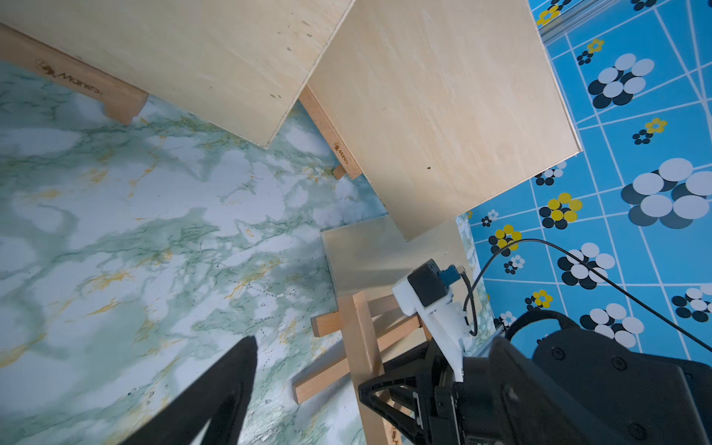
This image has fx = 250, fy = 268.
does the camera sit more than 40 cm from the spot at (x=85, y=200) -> no
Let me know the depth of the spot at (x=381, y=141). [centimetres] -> ~40.1 cm
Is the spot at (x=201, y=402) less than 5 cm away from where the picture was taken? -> no
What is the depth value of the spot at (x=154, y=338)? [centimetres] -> ~23.7 cm
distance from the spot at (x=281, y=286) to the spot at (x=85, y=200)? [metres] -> ~0.207 m
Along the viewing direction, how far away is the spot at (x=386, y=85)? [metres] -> ~0.375 m
